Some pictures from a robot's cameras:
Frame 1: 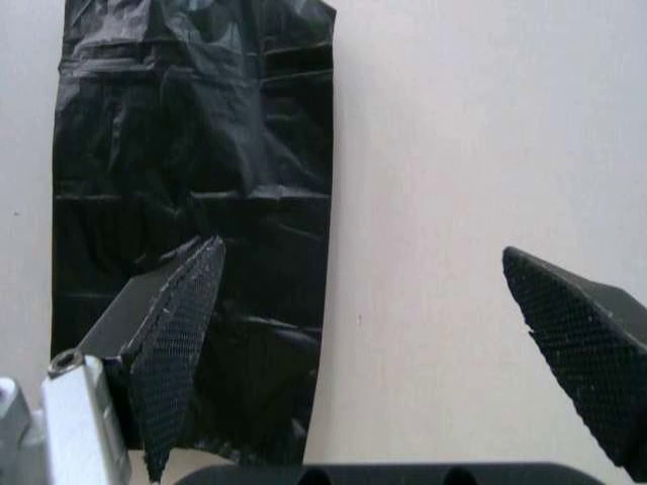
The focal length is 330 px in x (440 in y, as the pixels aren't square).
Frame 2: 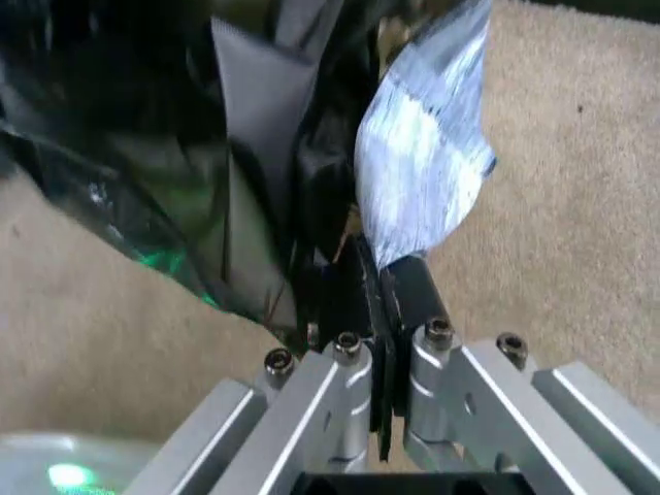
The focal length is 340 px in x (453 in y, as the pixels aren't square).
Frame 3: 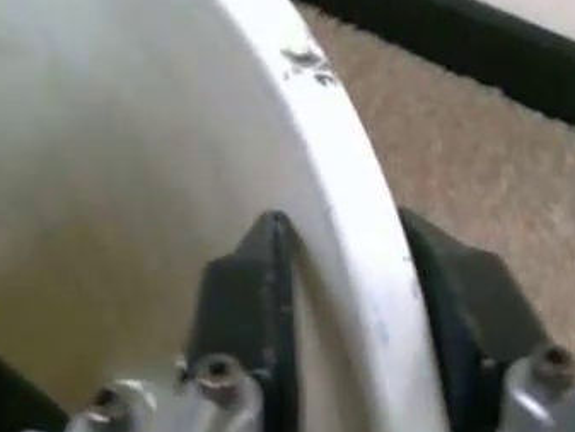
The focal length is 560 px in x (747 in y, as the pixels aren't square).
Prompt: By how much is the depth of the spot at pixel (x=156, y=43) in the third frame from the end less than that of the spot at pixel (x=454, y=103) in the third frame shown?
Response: 5.8cm

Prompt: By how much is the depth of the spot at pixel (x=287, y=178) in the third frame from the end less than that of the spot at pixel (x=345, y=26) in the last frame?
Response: 7.0cm

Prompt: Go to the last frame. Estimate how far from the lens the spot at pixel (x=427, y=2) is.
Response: Around 40.6cm

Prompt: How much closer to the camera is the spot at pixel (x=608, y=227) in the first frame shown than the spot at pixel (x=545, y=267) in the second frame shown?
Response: 6.3cm

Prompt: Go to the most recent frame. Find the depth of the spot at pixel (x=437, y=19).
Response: Around 40.9cm

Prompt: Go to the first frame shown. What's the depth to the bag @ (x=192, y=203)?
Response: Around 38.4cm

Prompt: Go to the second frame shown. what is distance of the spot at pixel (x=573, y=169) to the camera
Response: Around 46.5cm

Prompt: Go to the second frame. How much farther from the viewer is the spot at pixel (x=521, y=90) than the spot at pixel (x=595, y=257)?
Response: Around 6.8cm

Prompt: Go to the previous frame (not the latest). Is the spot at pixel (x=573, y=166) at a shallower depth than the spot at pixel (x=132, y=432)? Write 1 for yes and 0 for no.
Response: 0

